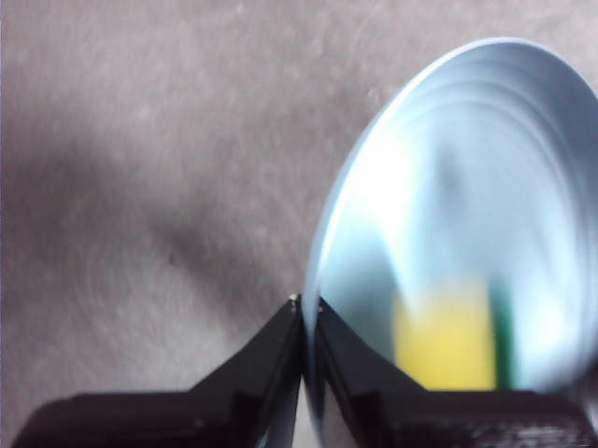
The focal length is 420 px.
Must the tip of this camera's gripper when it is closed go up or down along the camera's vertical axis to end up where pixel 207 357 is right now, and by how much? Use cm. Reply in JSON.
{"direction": "down", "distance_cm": 5.8}

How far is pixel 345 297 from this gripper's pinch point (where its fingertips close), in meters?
0.020

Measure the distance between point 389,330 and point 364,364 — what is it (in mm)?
76

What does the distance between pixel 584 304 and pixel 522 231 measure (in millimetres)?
53

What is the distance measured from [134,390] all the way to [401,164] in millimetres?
206

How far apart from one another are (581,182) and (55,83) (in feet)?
1.061

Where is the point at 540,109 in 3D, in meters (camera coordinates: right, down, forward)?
(0.101, -0.050, 0.184)

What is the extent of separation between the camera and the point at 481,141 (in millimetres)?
180

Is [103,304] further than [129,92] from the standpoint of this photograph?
No

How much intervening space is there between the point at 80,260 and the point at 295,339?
20.8cm

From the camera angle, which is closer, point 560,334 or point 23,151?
point 560,334

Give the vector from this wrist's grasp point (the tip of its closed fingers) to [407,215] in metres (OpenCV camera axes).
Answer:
(0.040, -0.031, 0.035)

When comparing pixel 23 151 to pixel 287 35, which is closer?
pixel 23 151

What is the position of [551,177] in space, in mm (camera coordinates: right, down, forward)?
(115, -22, 200)

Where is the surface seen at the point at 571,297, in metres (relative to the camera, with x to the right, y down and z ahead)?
(0.129, 0.036, 0.208)

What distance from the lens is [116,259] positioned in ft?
0.889

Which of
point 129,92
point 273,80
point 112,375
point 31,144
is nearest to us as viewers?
point 112,375

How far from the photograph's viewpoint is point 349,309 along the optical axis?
148mm

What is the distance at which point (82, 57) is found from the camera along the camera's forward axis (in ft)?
0.993

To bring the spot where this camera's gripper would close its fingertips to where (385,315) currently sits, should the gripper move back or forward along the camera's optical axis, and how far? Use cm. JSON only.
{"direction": "forward", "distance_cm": 2.8}

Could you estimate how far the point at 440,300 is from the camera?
0.178 meters

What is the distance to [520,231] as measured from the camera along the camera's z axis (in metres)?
0.197

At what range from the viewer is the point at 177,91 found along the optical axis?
0.321 meters

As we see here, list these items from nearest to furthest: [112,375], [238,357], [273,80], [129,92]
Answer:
[238,357] < [112,375] < [129,92] < [273,80]

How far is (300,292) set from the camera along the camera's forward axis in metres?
0.308

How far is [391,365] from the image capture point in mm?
88

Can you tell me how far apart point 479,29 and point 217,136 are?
1.128 ft
